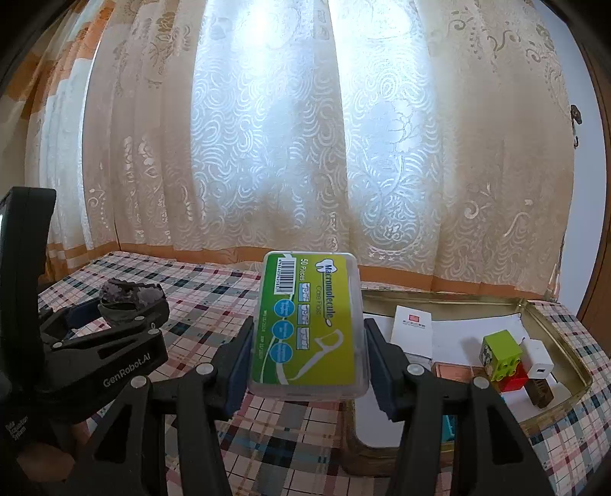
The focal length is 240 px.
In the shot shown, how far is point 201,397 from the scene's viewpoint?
0.192 ft

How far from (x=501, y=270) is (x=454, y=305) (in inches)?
6.58

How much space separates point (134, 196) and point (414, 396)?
58.9 centimetres

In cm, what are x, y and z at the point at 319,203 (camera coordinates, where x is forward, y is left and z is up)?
(34.6, -1.7, 8.9)

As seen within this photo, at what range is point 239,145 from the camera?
35.8cm

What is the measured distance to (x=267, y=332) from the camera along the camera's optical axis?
98 mm

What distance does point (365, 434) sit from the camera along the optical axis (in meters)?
0.106

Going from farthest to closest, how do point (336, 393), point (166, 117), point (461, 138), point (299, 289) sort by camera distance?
point (166, 117)
point (461, 138)
point (299, 289)
point (336, 393)

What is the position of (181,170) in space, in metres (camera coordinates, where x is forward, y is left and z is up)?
(0.356, 0.228, 0.168)

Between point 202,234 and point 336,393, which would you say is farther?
point 202,234

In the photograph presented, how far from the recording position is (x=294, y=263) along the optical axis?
0.122 meters

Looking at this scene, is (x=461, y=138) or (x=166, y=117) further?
(x=166, y=117)

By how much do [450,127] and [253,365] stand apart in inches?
15.52

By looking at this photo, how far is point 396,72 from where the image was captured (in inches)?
9.12

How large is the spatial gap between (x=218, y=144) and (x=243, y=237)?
0.584ft

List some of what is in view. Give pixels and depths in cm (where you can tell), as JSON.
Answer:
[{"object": "gold tin", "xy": [553, 404]}, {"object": "floss-pick box", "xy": [310, 323], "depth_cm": 10.0}]

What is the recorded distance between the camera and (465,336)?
0.792 feet

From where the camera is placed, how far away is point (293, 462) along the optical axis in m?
0.125
